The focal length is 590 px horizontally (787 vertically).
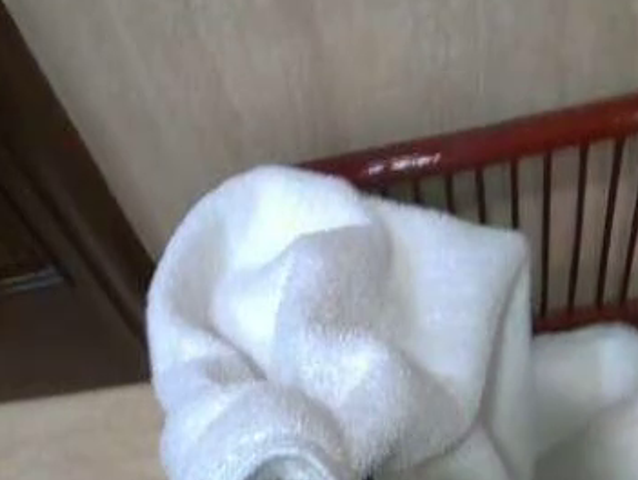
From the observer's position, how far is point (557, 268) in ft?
1.299

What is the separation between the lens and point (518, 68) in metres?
0.325

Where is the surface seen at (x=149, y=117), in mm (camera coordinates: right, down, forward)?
(-102, -55, 352)

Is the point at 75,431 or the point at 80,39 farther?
the point at 75,431

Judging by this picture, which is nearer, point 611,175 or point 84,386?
point 611,175

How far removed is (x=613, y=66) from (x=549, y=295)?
13.2 cm

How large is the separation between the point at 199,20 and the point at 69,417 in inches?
24.90

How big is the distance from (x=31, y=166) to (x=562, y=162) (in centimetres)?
32.1

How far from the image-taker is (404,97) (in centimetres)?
33.7

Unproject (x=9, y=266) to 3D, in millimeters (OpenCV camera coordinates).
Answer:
(-342, 22, 631)

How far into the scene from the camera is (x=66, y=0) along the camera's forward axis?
307 mm

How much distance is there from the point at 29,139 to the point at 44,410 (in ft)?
1.894

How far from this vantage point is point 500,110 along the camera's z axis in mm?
341

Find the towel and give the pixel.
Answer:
[335,320]

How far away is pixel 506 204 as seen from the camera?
36.4cm

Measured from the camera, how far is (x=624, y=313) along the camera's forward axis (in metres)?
0.406

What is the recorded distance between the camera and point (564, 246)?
0.385 metres

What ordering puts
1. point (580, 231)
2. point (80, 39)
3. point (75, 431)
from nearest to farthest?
point (80, 39) < point (580, 231) < point (75, 431)
